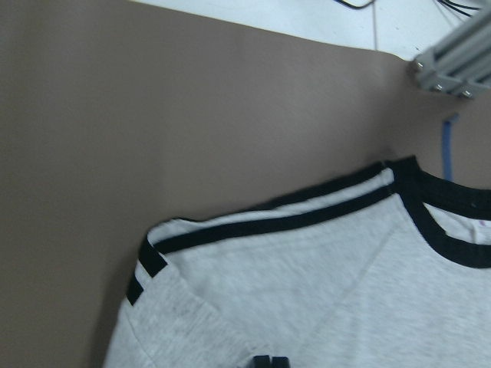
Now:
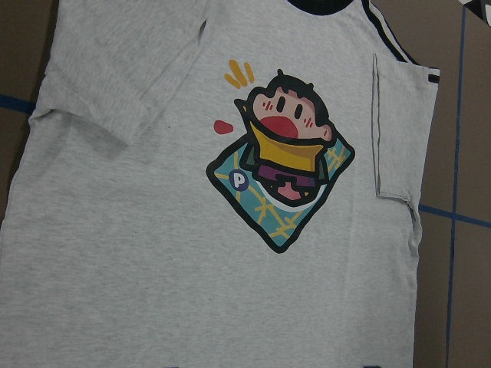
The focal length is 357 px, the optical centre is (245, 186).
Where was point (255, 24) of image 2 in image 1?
[425, 327]
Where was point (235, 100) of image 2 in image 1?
out of view
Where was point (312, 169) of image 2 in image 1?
out of view
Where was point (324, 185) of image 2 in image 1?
out of view
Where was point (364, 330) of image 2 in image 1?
out of view
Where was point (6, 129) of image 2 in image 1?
out of view
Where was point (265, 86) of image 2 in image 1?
out of view
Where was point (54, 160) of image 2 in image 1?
out of view
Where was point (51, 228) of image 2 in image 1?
out of view
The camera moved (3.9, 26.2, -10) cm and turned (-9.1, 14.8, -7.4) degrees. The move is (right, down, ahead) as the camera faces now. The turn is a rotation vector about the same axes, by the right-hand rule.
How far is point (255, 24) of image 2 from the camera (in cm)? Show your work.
In image 1: (425, 327)
Lens distortion: small
Corrected for the turn = (425, 327) rotated by (9.1, -14.8, 7.4) degrees = (302, 270)
Parallax in y = 270 - 24 = 246 px
Pixels from centre = 270 - 186 = 84 px
Depth = (focal length * move down - pixels from centre * move ahead) / parallax = (357 * 26.2 - 84 * (-10)) / 246 = (9353.4 - (-840)) / 246 = 10193.4 / 246 = 41.4 cm
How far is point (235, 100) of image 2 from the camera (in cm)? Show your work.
In image 1: out of view, so can't triangulate
Estimated depth ~ 39.6 cm
